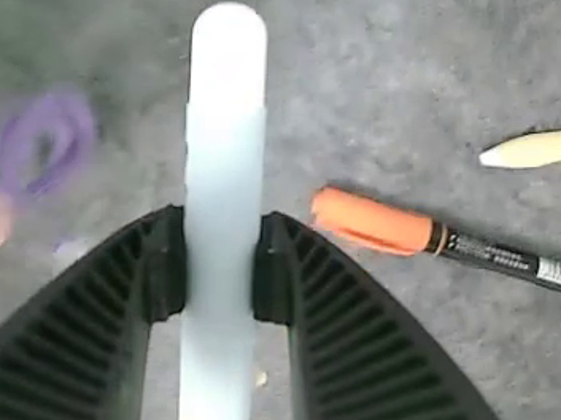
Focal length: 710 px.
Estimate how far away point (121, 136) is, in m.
0.249
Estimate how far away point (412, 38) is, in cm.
24.3
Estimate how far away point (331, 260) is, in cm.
11.9
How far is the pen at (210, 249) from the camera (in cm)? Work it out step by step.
Actual size ≈ 1.2 cm
Endpoints: (188, 248), (253, 251)
Size in pixels = √((253 - 188)² + (251 - 248)²) = 65 px
Distance = focal length × actual size / size in pixels = 710 × 1.2 / 65 = 13.1 cm
